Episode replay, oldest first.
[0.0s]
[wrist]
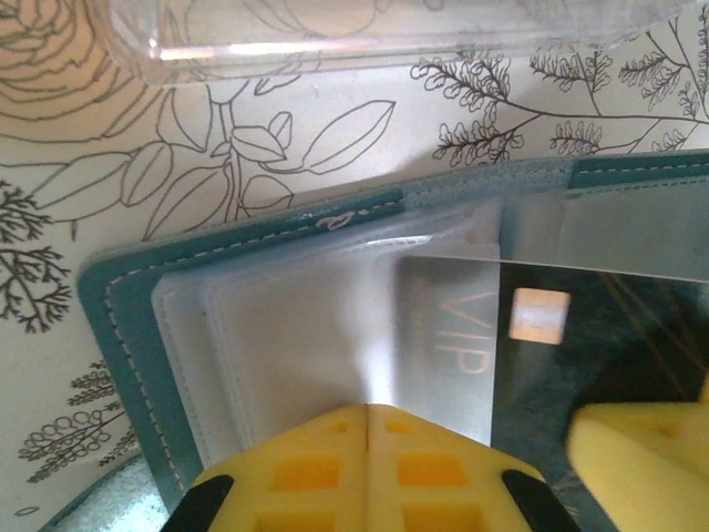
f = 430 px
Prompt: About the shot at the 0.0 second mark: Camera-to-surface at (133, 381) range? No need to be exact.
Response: 0.07 metres.

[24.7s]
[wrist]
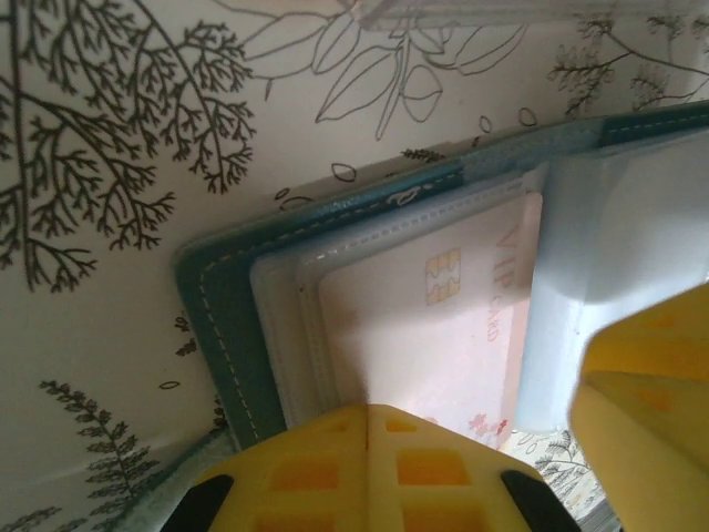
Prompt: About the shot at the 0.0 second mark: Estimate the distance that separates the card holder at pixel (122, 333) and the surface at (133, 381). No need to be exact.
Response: 0.01 metres.

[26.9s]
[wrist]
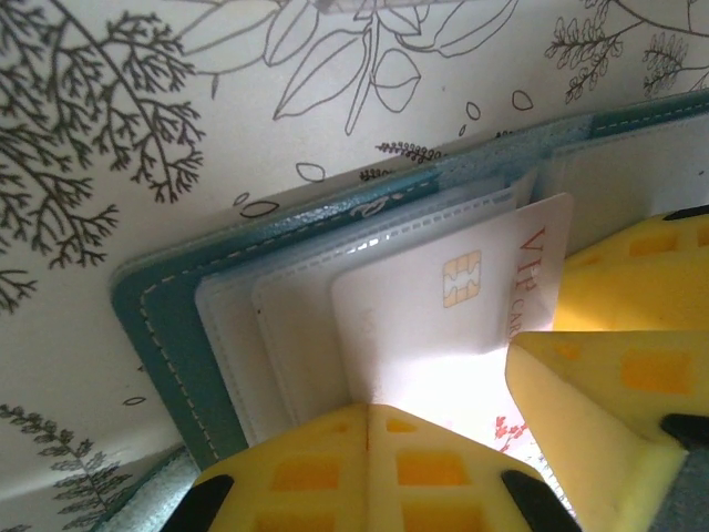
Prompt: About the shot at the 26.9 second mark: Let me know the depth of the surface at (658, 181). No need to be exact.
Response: 0.12 metres.

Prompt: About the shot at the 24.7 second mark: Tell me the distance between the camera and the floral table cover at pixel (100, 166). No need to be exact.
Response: 0.06 metres.

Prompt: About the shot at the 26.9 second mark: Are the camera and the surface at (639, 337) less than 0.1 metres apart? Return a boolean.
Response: True

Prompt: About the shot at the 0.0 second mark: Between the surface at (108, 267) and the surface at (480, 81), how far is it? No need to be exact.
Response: 0.08 metres.

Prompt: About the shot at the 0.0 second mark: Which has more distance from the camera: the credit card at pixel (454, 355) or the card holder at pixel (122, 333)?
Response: The credit card.

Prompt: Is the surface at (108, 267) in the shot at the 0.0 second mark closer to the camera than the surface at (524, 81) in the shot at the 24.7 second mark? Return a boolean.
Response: True

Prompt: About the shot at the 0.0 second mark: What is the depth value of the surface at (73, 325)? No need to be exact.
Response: 0.07 metres.

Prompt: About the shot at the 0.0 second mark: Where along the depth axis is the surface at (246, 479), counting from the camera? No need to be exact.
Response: 0.06 metres.

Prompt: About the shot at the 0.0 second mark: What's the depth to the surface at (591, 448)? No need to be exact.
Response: 0.08 metres.

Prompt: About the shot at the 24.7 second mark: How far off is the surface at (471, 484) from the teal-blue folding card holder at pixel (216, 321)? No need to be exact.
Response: 0.05 metres.

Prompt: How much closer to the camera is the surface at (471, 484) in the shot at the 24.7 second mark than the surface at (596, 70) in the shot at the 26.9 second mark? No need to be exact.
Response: 0.03 metres.

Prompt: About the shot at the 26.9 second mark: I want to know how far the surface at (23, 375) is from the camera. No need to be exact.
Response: 0.06 metres.

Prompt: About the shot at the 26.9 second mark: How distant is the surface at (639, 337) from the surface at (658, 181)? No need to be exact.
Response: 0.07 metres.

